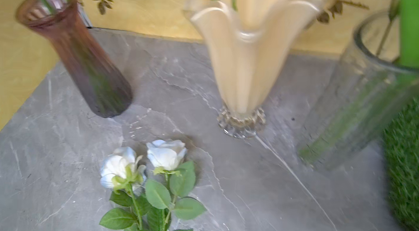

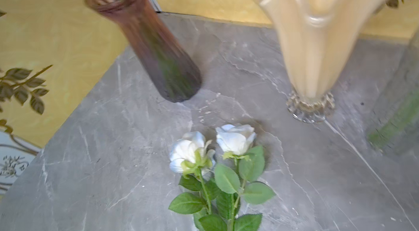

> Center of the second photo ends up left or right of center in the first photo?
left
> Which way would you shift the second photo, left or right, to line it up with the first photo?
left
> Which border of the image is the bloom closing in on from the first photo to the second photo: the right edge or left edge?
right edge
